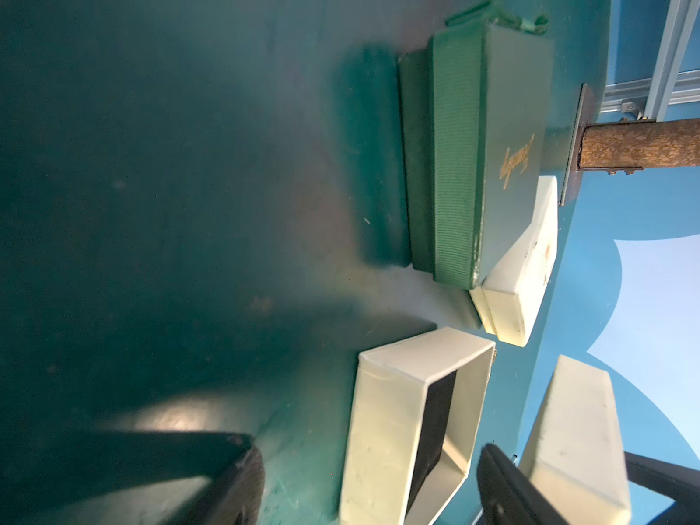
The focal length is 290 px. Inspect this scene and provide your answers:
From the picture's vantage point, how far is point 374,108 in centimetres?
10.4

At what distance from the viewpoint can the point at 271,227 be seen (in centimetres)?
8.4

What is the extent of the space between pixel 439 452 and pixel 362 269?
0.144m

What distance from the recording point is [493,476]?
0.245 ft

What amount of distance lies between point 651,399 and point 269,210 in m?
0.751

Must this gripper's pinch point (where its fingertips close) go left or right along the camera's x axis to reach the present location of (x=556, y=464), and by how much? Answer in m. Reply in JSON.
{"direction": "right", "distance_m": 0.055}

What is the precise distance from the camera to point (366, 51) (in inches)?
3.81

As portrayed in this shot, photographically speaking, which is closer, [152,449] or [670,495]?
[152,449]

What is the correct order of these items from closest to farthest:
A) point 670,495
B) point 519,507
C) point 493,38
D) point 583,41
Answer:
point 519,507 < point 493,38 < point 670,495 < point 583,41

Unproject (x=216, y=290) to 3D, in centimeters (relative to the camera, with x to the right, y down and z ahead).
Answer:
(-3.3, 0.7, 7.6)

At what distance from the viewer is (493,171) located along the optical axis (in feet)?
0.346

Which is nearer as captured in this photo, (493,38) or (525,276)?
(493,38)

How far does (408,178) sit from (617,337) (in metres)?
0.641

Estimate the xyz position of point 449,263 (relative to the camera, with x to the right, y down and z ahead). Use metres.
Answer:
(0.043, 0.001, 0.123)

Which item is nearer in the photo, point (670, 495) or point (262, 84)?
point (262, 84)

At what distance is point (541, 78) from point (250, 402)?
6.43 inches

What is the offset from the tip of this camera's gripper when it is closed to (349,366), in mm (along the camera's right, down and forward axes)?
(-7, -15, 28)

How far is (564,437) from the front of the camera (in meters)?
0.090

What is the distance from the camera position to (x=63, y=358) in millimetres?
58

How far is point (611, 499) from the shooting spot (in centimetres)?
7.2

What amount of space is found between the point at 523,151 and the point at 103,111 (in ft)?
0.455

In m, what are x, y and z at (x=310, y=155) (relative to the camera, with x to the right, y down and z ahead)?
(-0.011, -0.029, 0.089)

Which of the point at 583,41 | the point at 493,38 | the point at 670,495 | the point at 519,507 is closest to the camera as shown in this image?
the point at 519,507

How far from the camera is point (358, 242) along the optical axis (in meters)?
0.110

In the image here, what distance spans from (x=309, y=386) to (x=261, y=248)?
0.051 m

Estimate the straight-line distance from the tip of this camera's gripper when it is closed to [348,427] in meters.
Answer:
0.037

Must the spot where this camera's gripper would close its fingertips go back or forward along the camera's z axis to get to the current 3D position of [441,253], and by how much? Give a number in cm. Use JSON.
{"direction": "forward", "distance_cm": 3.1}
